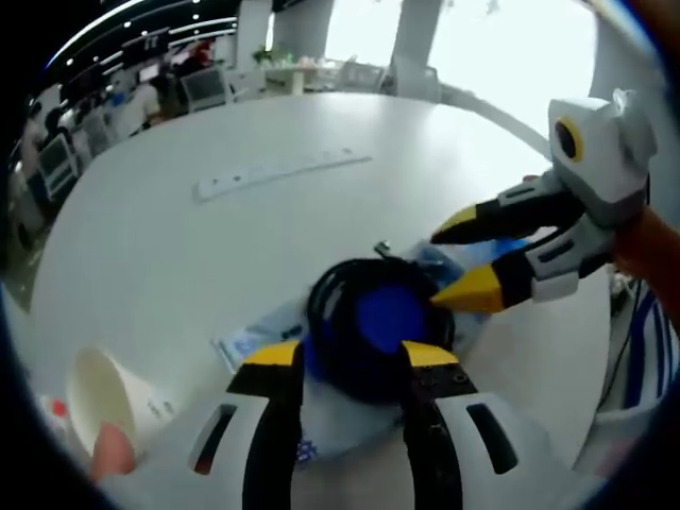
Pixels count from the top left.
Q1. What depth would a depth sensor at the camera report for pixel <335, 271> in mm? Leave out the unit.
A1. 172

Q2. Judging by depth only, is pixel <464, 292> nearer to the viewer than pixel <431, 155>?
A2. Yes.

Q3. Out of pixel <406, 130> and pixel <536, 268>, which is closer in?
A3. pixel <536, 268>

Q4. Judging from the image, how far is pixel <464, 292> from pixel <536, 268> in mm? Leave out the unit.
A4. 47

Q5. What is the depth value of pixel <345, 393> in mm? Leave out the unit.
A5. 130

